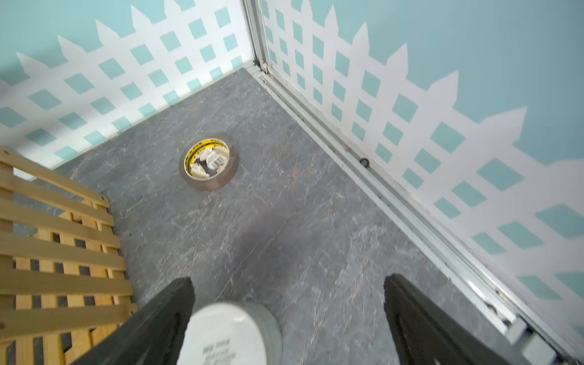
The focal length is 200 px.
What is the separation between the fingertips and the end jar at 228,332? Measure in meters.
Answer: 0.115 meters.
